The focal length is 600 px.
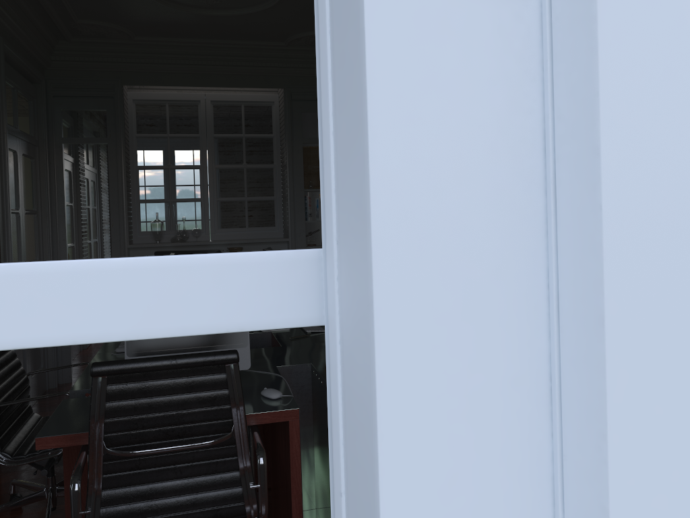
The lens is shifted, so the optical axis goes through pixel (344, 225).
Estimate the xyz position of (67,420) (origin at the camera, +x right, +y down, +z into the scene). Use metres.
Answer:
(-0.97, 0.68, 2.09)

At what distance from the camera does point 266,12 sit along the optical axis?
15.1ft

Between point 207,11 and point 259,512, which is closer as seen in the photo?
point 259,512

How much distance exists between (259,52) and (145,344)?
152 inches

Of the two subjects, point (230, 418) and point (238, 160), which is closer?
point (230, 418)

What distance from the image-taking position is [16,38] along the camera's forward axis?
4.36 metres

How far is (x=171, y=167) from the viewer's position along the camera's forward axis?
5.85 metres

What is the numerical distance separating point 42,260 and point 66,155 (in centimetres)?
153

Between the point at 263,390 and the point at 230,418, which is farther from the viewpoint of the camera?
the point at 263,390

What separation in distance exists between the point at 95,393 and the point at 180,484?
1.39 ft

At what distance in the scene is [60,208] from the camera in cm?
530

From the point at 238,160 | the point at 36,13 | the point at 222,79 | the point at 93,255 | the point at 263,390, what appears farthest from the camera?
the point at 93,255

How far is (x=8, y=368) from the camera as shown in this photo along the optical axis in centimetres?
284

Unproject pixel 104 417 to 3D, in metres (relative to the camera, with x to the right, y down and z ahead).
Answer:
(-0.70, 0.56, 1.74)

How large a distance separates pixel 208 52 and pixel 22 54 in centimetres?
155

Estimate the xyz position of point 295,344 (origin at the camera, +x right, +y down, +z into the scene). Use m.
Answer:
(-0.27, 0.64, 3.20)

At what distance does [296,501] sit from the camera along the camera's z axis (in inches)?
84.5

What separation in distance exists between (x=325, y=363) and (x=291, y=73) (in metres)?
3.68

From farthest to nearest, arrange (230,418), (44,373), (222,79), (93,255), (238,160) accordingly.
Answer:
(93,255) > (238,160) > (222,79) > (44,373) > (230,418)

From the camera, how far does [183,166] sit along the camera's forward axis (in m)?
5.88

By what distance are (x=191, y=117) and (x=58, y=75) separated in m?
1.22

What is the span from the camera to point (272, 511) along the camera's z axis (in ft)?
9.06

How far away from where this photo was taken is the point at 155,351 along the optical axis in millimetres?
2354
